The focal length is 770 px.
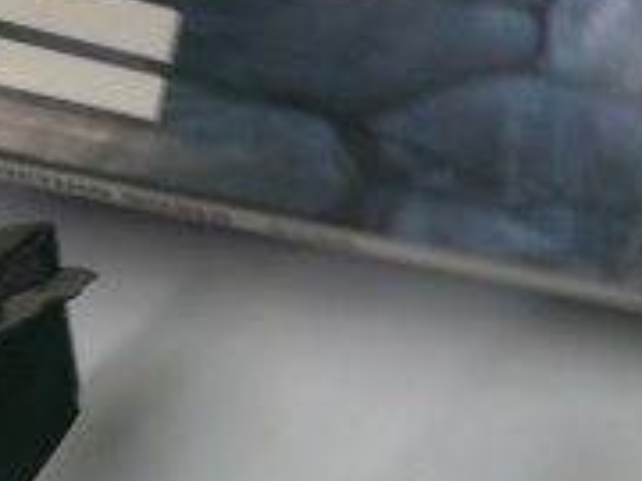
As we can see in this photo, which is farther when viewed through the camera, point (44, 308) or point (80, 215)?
point (80, 215)

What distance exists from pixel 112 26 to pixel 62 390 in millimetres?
41

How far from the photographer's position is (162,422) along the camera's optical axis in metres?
0.106

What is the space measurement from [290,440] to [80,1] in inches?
2.39

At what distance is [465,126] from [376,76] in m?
0.013

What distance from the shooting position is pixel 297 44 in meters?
0.094

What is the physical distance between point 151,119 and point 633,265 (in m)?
0.062

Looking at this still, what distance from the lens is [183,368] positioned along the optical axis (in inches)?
4.28

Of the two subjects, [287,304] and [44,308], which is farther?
[287,304]

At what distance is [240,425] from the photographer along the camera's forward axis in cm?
10.6

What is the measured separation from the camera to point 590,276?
9.5 centimetres

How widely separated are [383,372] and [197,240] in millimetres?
34

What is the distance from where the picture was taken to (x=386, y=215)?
94 mm

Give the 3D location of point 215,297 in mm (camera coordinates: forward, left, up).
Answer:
(114, 15, -8)

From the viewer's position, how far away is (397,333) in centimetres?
11.2

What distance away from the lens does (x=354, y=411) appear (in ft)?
0.351

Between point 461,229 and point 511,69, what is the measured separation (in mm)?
21

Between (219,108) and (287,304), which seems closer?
(219,108)

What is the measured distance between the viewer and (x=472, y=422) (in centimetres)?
10.7

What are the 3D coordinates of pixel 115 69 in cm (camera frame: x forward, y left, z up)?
(9.2, 2.3, 2.0)

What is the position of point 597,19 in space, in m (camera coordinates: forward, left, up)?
(0.097, -0.036, 0.028)
